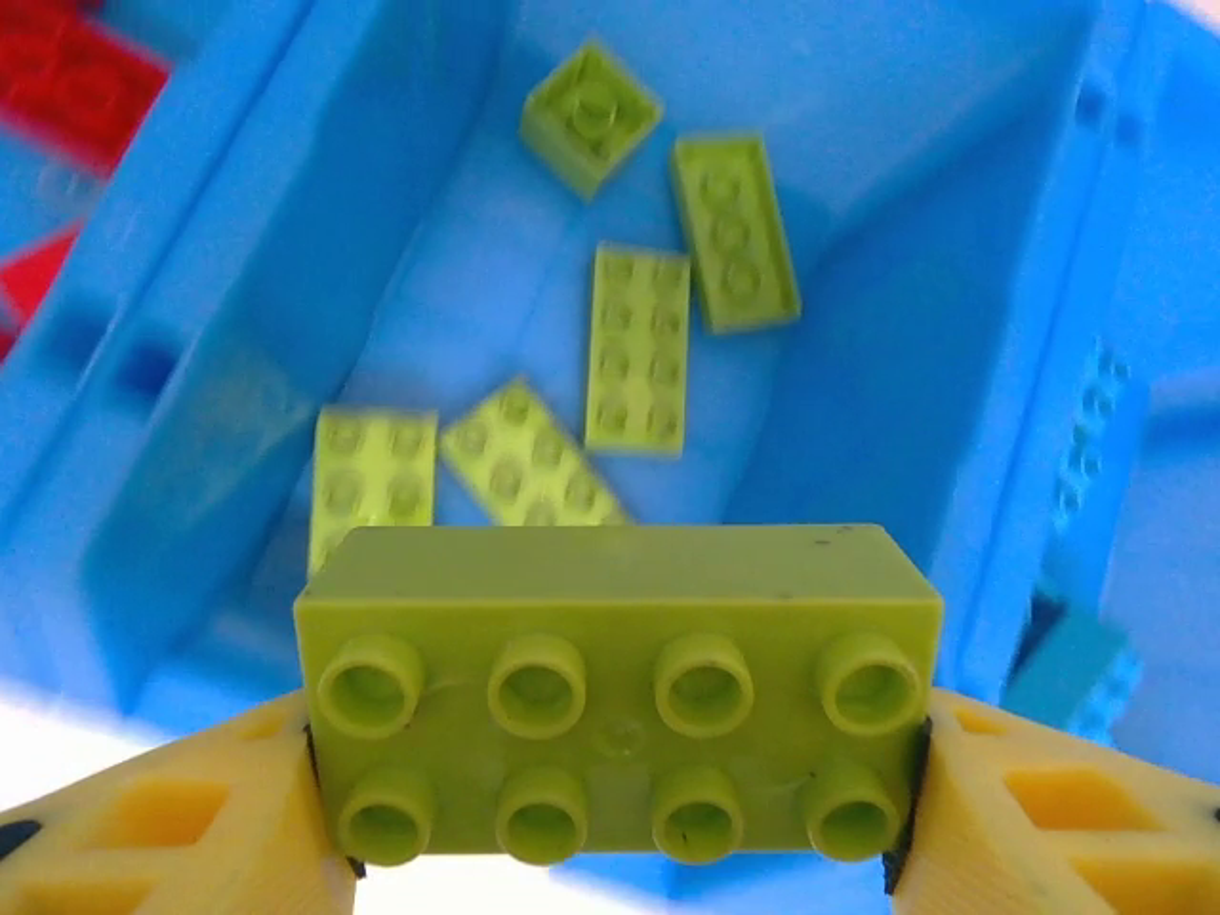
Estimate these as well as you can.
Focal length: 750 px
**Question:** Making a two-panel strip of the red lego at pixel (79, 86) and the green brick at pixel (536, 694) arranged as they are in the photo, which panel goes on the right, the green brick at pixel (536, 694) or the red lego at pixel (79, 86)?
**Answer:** The green brick.

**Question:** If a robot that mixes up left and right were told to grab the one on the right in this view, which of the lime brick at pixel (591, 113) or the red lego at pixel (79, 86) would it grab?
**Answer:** The red lego.

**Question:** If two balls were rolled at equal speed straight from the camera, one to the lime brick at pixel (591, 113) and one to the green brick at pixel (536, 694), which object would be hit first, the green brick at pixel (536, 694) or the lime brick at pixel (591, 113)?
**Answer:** The green brick.

